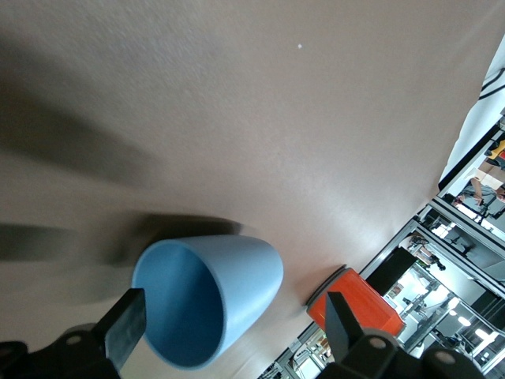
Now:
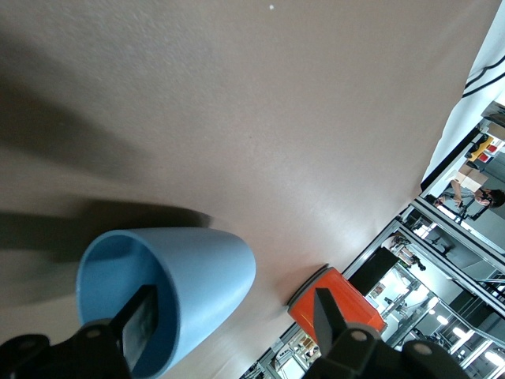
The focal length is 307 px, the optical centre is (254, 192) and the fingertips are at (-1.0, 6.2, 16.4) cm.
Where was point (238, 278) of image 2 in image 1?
[270, 279]
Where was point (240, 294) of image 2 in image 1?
[271, 294]
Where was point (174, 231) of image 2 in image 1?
[214, 240]
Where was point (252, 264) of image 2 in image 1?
[280, 267]
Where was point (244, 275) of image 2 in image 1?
[274, 277]
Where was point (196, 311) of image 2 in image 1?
[238, 309]
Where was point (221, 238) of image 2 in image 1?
[253, 244]
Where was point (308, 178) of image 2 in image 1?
[328, 184]
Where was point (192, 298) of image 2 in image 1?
[235, 298]
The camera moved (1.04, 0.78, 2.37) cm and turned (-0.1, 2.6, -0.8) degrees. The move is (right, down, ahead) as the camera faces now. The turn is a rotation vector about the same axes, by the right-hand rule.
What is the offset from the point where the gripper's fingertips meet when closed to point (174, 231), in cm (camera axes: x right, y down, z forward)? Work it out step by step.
Same point in image 1: (214, 240)
Lens distortion: small
Without the rotation = (214, 240) rotated by (0.1, -2.6, 0.8) degrees = (199, 239)
Shift in x = 199 - 174 = 25 px
Pixels from centre = 199 - 254 = -55 px
Depth = (focal length * move right - pixels from centre * move ahead) / shift = (307 * 1.04 - (-55) * 2.37) / 25 = (319.28 - (-130.35)) / 25 = 449.63 / 25 = 18.0 cm
Right of the camera = (x - centre x) * depth / focal length = (174 - 254) * 18.0 / 307 = -4.7 cm
Down from the camera = (y - centre y) * depth / focal length = (231 - 192) * 18.0 / 307 = 2.3 cm
Offset = (right, down, depth) - fingertips = (-4.7, 2.3, 18.0) - (-1.0, 6.2, 16.4) = (-3.7, -3.9, 1.6) cm
If I closed now, would that point be between the fingertips? no
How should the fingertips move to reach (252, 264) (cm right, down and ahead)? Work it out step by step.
Same point in image 1: (280, 267)
Lens distortion: small
Without the rotation = (280, 267) rotated by (0.1, -2.6, 0.8) degrees = (265, 266)
Shift in x = 265 - 252 = 13 px
Pixels from centre = 265 - 254 = 11 px
Depth = (focal length * move right - pixels from centre * move ahead) / shift = (307 * 1.04 - 11 * 2.37) / 13 = (319.28 - 26.07) / 13 = 293.21 / 13 = 22.6 cm
Right of the camera = (x - centre x) * depth / focal length = (252 - 254) * 22.6 / 307 = -0.1 cm
Down from the camera = (y - centre y) * depth / focal length = (264 - 192) * 22.6 / 307 = 5.3 cm
Offset = (right, down, depth) - fingertips = (-0.1, 5.3, 22.6) - (-1.0, 6.2, 16.4) = (0.9, -0.9, 6.2) cm
If I closed now, would that point be between the fingertips? no
